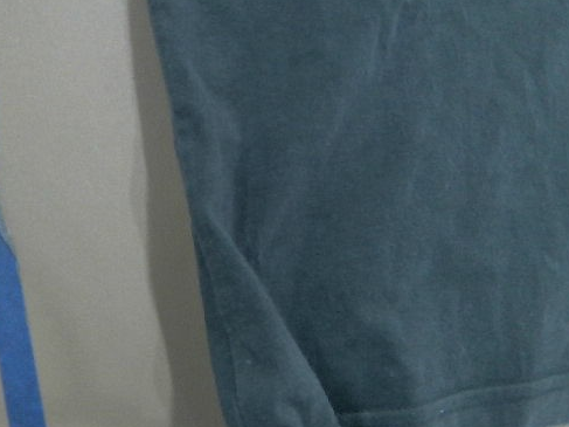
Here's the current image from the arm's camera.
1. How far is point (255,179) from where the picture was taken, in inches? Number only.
7.5
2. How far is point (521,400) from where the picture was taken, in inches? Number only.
8.8
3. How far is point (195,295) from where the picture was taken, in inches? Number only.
7.3
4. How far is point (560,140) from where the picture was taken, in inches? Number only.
9.6
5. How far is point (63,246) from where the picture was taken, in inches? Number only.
6.8
